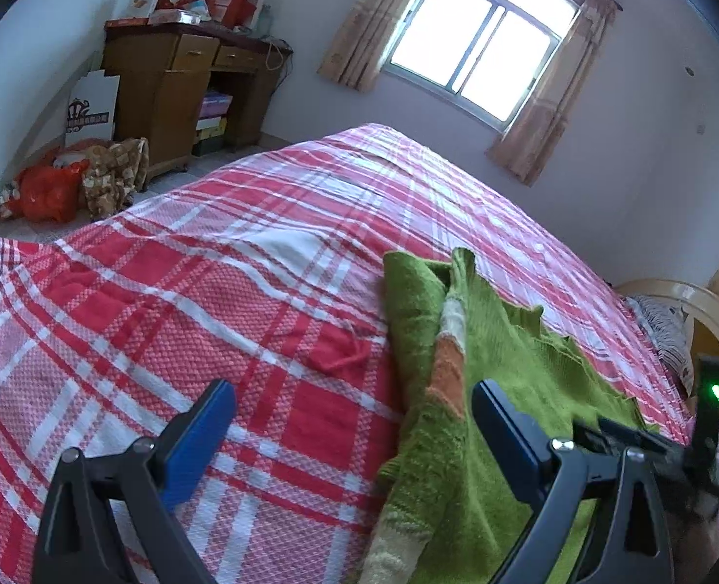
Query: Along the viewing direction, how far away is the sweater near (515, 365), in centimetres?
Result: about 20.3 centimeters
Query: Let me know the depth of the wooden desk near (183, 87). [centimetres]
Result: about 91.0 centimeters
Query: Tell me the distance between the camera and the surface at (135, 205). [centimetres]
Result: about 18.5 centimeters
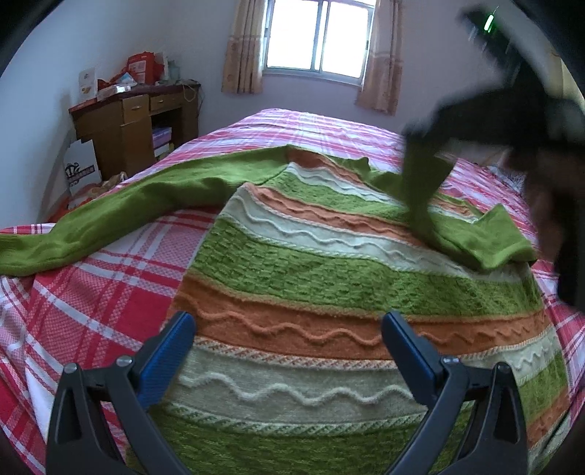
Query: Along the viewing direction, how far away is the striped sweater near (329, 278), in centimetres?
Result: about 15.1 centimeters
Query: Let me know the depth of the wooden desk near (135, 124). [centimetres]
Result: about 104.7 centimeters
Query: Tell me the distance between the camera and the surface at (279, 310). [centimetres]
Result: about 12.6 centimeters
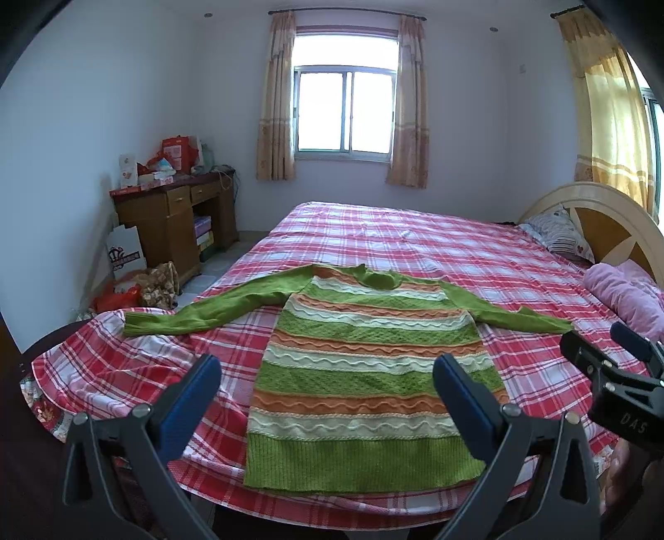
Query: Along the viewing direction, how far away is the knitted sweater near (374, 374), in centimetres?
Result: about 37.7 centimeters
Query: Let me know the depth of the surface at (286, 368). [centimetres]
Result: about 38.3 centimeters
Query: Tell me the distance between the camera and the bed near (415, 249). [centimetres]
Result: about 88.2 centimeters
